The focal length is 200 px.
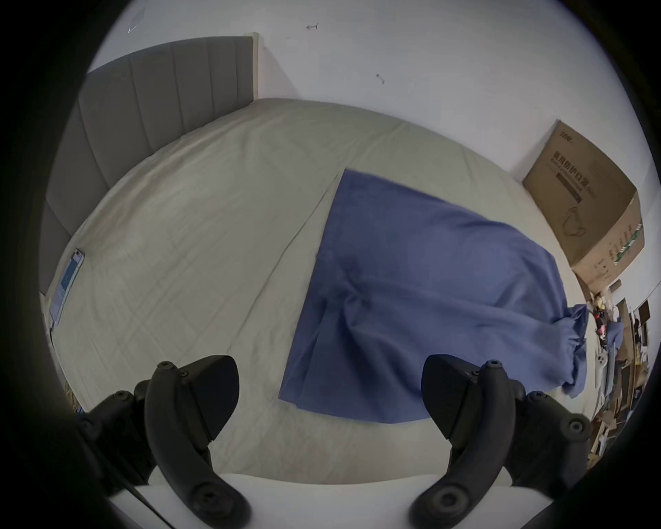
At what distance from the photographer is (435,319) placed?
7.54 inches

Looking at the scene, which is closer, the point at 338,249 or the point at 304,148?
the point at 338,249

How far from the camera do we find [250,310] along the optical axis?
17.4cm

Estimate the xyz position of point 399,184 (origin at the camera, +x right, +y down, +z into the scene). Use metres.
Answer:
(0.124, -0.147, 0.322)

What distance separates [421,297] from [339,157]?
305 mm

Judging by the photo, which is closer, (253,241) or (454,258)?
(253,241)

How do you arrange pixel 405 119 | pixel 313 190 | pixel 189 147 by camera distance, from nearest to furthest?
pixel 313 190 < pixel 189 147 < pixel 405 119

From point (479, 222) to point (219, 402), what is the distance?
16.99 inches

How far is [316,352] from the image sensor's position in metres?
0.16

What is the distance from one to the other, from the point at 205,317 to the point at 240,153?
0.33 metres

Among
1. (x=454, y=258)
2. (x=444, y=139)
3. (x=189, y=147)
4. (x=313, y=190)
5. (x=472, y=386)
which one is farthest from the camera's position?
(x=444, y=139)

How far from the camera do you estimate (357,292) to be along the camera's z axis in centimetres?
19.8

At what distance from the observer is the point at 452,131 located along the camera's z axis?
2.161 feet

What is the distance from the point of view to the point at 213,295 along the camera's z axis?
6.92 inches

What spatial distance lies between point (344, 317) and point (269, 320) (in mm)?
71

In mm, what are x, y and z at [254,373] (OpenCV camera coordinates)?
(-66, 93, 143)

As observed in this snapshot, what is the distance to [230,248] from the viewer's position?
20.9cm

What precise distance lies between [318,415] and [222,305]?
13.5cm

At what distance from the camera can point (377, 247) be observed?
235 millimetres

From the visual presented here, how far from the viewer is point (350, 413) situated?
0.13 meters

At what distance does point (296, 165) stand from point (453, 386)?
0.36 meters

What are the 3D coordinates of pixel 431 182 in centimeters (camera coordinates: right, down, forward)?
(21.5, -17.6, 35.7)

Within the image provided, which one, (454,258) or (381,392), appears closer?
(381,392)
